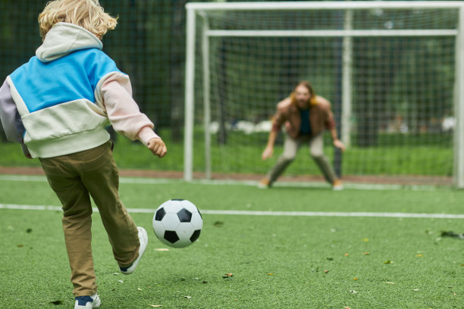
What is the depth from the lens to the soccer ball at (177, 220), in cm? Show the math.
Opposite edges: (152, 223), (203, 223)
True size across the line of sight ≈ 29.1 cm
Size in pixels = 203 - 152 = 51 px
Focal length ≈ 600 px
Depth = focal length * true size / size in pixels = 600 * 29.1 / 51 = 342.4 cm
